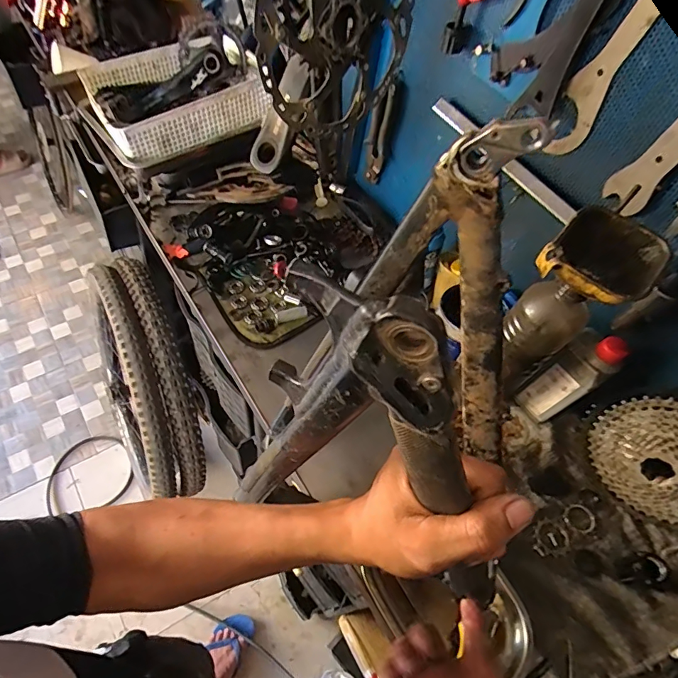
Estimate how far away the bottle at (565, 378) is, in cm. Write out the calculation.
Endpoints: (527, 415), (619, 337)
True size ≈ 16.6 cm
Size in the image = √((619 - 527)² + (415 - 337)²) = 121 px
Focal length ≈ 440 px
Distance = focal length · true size / size in the image = 440 · 16.6 / 121 = 60.4 cm
